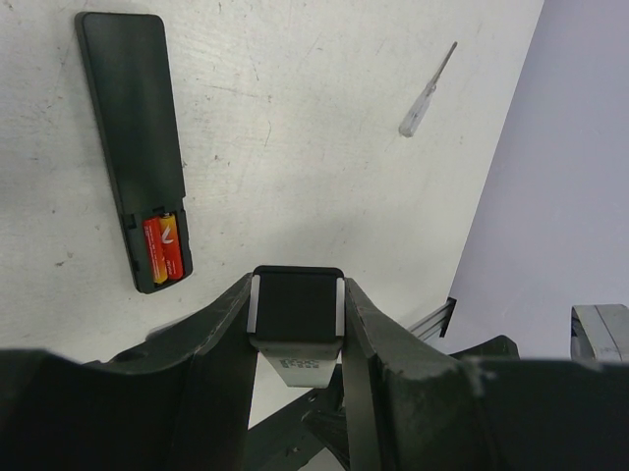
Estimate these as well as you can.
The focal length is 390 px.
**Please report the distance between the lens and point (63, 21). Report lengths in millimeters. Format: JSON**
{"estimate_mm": 164}

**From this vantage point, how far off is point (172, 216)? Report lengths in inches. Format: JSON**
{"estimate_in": 8.9}

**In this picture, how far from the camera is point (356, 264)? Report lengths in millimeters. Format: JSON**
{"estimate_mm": 440}

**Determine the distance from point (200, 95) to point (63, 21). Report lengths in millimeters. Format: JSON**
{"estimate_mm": 74}

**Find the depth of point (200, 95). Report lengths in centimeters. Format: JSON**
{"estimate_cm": 22.4}

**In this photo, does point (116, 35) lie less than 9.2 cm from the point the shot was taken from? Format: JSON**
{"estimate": false}

